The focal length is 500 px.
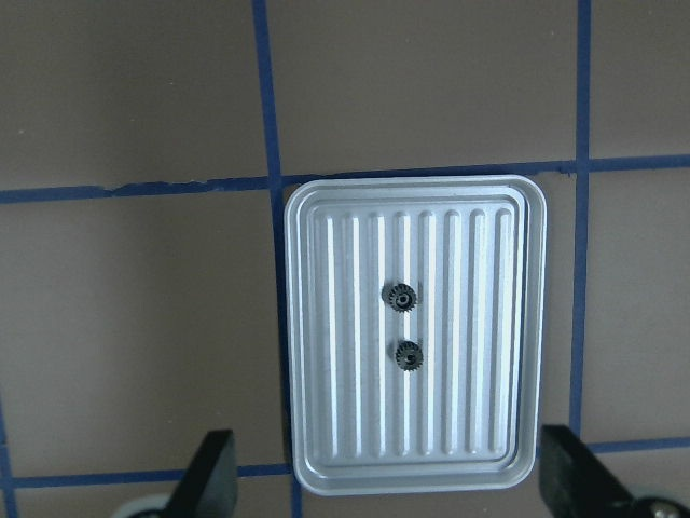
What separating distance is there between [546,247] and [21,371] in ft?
1.432

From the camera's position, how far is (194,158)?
0.381m

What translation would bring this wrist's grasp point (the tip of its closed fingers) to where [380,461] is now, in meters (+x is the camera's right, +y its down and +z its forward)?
(0.016, 0.113, 0.263)

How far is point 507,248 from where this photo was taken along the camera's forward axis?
1.299 feet

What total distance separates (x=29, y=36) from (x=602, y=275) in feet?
1.557

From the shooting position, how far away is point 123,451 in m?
0.421

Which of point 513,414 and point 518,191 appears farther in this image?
point 513,414

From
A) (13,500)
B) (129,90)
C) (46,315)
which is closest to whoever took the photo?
(129,90)

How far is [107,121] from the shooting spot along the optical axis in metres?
0.376

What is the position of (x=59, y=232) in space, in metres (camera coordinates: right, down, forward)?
(-0.223, -0.021, 0.389)

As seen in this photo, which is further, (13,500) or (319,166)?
(13,500)

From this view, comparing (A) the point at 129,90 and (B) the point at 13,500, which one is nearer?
(A) the point at 129,90

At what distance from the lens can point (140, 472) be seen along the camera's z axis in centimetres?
42.4

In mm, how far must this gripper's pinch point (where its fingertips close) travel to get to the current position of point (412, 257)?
246

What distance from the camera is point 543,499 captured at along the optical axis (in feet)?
0.473

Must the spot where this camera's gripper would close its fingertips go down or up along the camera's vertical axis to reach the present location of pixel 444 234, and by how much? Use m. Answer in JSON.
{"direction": "up", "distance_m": 0.077}

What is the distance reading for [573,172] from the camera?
389mm

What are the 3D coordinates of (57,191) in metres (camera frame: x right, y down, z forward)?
(-0.222, -0.052, 0.384)

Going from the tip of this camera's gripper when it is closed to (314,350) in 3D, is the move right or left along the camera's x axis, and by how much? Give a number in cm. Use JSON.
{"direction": "left", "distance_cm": 3.8}

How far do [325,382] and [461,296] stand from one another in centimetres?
13.2

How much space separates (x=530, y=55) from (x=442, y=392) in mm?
272

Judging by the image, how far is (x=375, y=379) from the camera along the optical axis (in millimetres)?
412

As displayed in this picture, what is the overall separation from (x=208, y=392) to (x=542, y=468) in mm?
322

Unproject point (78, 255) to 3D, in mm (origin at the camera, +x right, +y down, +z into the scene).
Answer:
(-211, -3, 392)

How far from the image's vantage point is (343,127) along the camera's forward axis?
380 millimetres

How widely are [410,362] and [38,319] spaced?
30.0cm

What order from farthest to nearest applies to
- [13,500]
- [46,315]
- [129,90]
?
[13,500] → [46,315] → [129,90]
